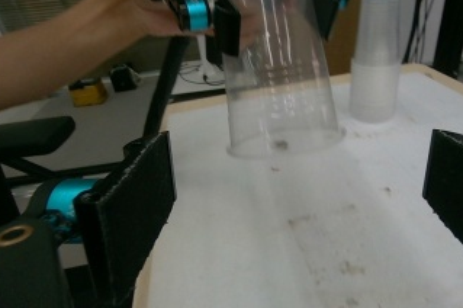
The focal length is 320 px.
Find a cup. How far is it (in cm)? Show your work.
Position in the image: (283, 122)
Edges: (222, 60), (324, 54)
Size in the image = sqrt((324 - 222)^2 + (60 - 54)^2) = 102 px
Real size ≈ 5.0 cm
Distance from the camera = focal length * real size / size in the image = 320 * 5.0 / 102 = 15.7 cm
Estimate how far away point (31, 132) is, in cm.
46.6
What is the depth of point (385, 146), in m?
0.43
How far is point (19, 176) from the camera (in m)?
1.57
